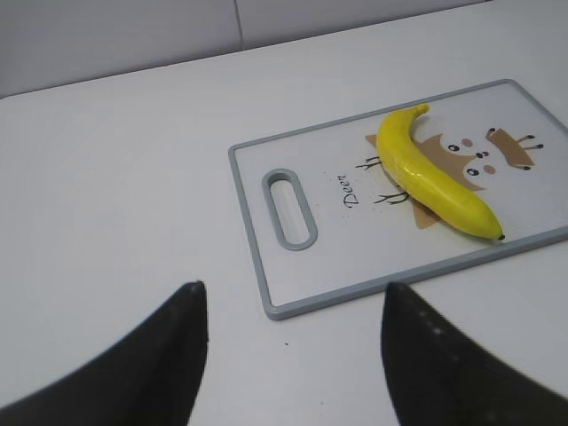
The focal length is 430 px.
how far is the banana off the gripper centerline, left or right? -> 0.130 m right
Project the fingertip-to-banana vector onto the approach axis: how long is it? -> 0.288 m
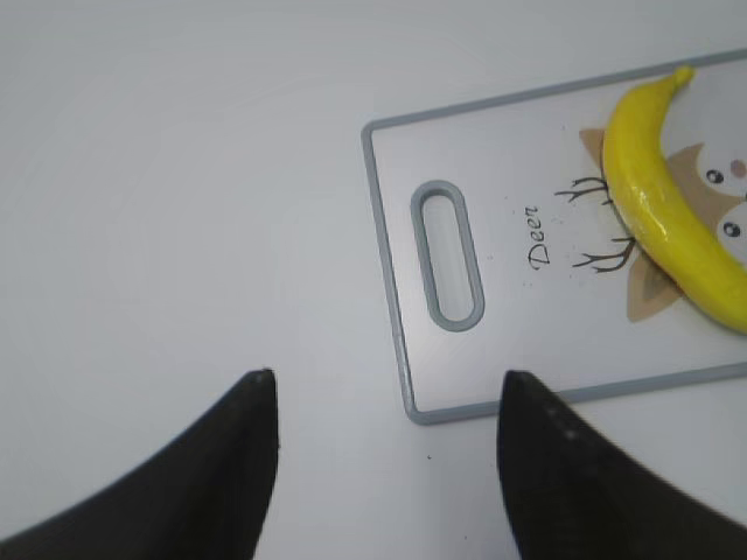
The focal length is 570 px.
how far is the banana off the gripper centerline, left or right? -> 0.177 m right
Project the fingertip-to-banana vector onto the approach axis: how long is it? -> 0.263 m
